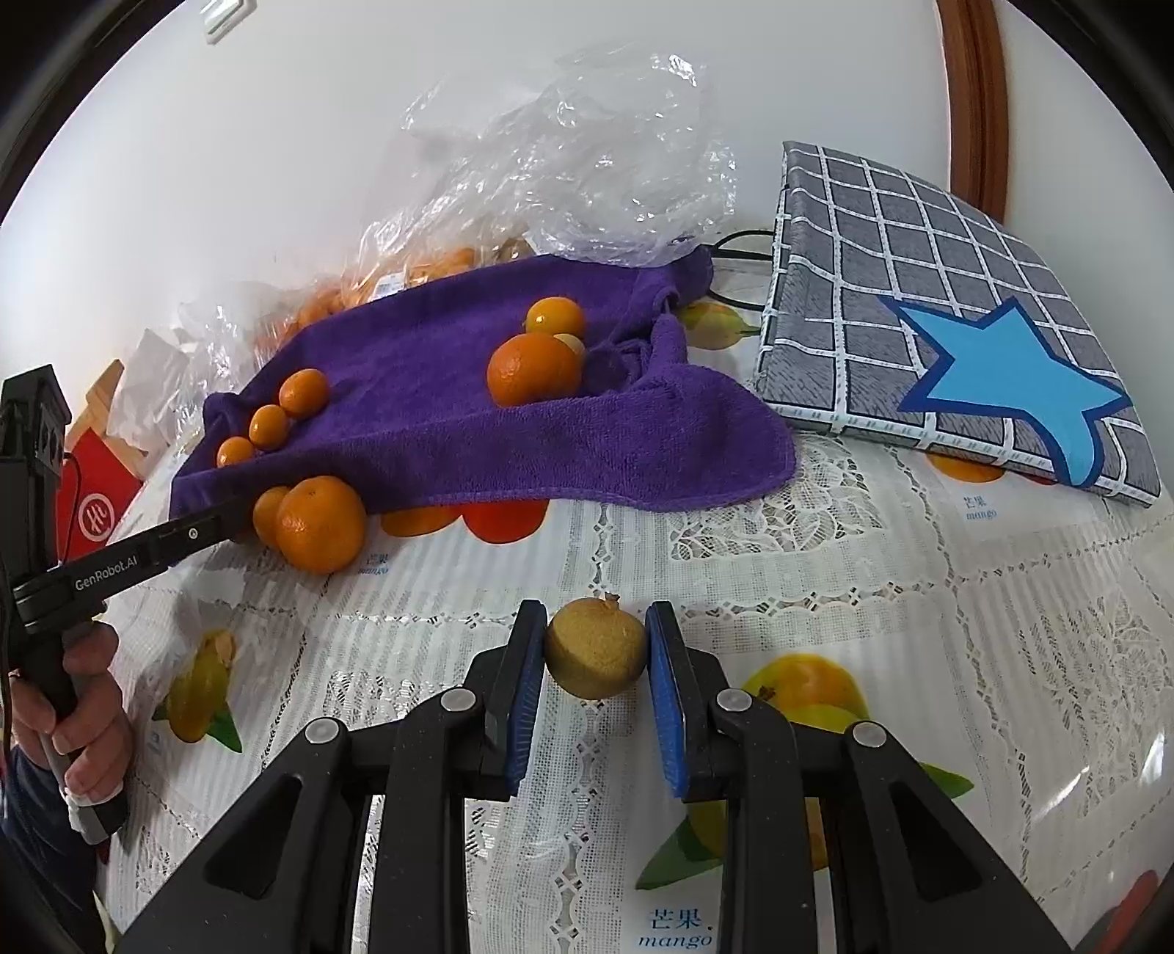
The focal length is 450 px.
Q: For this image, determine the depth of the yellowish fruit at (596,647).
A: 4.1 inches
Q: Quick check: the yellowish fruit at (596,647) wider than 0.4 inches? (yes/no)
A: yes
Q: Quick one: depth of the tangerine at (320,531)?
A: 6.2 inches
